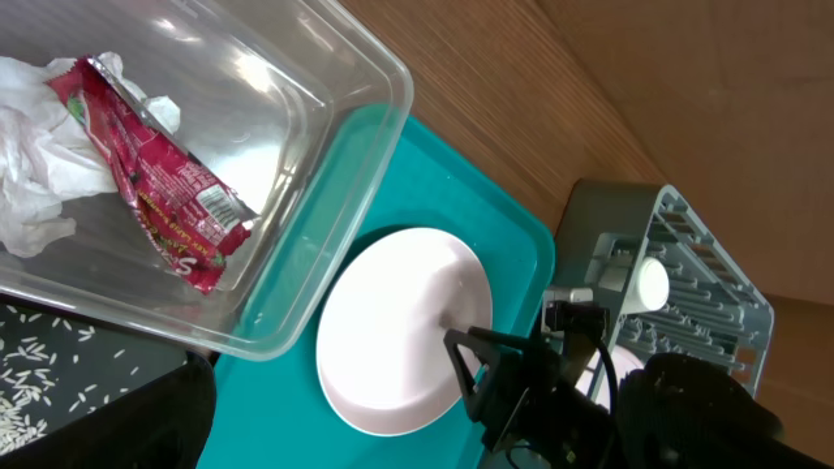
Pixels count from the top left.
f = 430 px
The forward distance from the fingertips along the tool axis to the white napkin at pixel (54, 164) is 13.7 centimetres.
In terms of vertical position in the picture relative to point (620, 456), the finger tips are further up.
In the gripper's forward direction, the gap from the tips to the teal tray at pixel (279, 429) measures 16.0 centimetres.
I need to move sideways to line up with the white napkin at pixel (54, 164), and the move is 18.6 centimetres left.
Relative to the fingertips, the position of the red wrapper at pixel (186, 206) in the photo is higher.
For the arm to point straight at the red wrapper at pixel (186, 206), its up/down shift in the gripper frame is 2.6 centimetres down.
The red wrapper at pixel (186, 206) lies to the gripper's left.
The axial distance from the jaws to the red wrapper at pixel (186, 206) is 17.1 centimetres.
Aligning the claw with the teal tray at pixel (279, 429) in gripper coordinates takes 11.0 centimetres left and 21.1 centimetres down.
